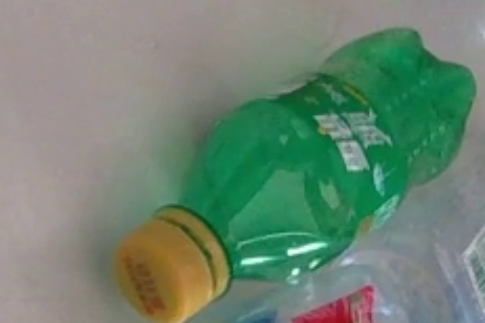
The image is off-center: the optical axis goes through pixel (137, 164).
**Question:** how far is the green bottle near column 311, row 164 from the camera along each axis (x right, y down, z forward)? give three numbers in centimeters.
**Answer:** (5.3, 0.0, 25.2)

